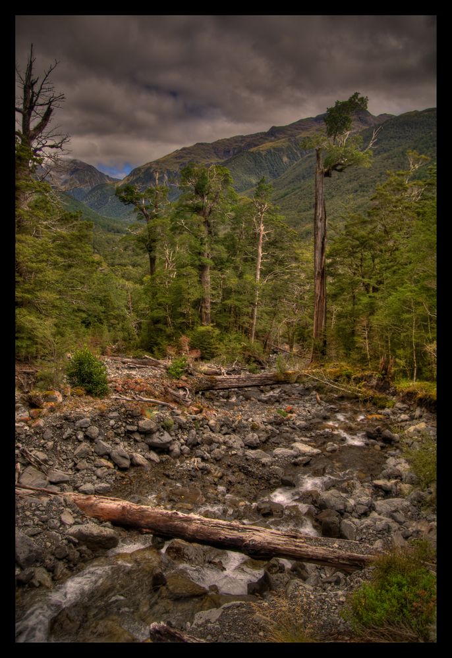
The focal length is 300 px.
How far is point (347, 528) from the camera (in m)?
5.098
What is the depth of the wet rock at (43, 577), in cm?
384.0
